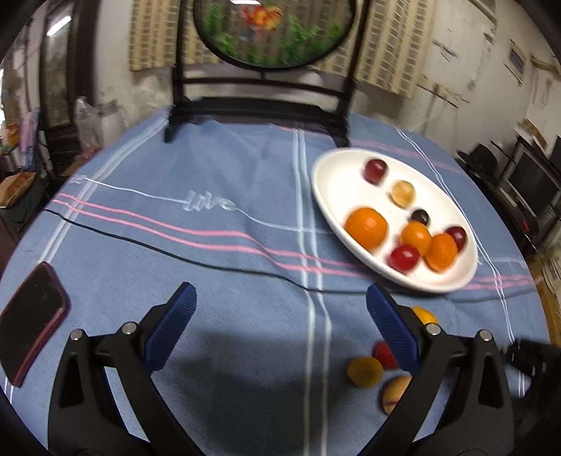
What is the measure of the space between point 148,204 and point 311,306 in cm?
20.9

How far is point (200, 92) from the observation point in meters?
0.909

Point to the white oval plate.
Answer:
[452,280]

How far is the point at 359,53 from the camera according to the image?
297 mm

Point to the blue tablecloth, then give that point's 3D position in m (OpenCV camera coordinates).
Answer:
[217,253], at (-0.057, 0.028, 0.190)

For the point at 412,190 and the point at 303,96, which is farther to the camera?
the point at 303,96

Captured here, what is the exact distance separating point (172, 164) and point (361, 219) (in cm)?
26.5

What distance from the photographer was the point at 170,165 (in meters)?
0.282

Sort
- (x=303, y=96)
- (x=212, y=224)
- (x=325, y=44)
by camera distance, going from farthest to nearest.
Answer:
(x=303, y=96) → (x=325, y=44) → (x=212, y=224)

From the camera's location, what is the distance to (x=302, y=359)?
0.137 m

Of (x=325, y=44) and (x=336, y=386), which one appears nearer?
(x=336, y=386)

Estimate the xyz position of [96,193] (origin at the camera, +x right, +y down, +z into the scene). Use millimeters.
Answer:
(-248, -39, 211)

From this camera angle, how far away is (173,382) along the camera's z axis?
0.106m

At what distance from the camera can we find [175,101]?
0.338 meters

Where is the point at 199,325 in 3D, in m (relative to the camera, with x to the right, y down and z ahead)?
(-0.062, 0.078, 0.143)

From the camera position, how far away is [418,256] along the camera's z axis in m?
0.179

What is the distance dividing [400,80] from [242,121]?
0.817m

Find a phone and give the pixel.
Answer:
[31,315]

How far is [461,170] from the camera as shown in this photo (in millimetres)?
430

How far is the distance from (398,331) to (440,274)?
0.610 feet
